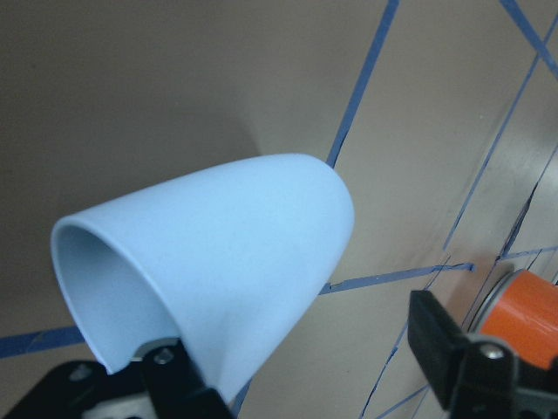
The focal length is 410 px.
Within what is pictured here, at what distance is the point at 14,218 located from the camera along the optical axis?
140 millimetres

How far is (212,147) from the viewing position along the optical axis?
18.2 centimetres

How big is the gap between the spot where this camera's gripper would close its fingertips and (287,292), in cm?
2.5

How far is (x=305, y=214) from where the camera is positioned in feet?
0.502

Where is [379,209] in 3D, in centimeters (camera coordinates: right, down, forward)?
(7.0, 0.1, 30.7)

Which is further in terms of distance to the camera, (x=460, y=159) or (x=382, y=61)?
(x=460, y=159)

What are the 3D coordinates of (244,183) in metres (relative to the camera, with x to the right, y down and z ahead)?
(-0.015, -0.009, 0.143)

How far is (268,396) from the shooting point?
31.9 cm

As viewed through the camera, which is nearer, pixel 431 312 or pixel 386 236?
pixel 431 312

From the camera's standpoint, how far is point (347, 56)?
0.213 meters

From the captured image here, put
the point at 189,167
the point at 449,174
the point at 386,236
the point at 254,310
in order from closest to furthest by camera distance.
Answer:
the point at 254,310 < the point at 189,167 < the point at 386,236 < the point at 449,174

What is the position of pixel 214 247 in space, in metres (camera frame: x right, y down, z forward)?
(-0.021, 0.011, 0.118)

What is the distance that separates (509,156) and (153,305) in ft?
1.402

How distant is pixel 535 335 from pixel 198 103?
2.121 feet

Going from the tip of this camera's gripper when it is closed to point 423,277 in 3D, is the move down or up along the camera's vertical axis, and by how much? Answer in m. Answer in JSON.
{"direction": "down", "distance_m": 0.034}

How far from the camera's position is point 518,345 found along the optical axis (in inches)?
24.64

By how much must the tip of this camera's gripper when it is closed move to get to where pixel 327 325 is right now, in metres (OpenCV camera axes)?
(0.022, 0.056, 0.173)

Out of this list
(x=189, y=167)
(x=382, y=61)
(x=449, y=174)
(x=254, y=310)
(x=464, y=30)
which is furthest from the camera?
(x=449, y=174)

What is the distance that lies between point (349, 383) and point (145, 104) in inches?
14.50

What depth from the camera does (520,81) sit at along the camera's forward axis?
1.244 feet

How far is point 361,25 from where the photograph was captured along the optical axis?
21.0 centimetres

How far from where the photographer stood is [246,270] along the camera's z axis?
124 millimetres

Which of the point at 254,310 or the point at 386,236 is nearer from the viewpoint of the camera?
the point at 254,310

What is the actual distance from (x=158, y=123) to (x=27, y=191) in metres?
0.052

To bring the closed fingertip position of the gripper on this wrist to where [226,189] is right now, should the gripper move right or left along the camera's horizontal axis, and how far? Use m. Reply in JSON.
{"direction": "left", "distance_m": 0.031}

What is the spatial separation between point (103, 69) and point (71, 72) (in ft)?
0.033

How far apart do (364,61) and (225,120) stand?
0.304 ft
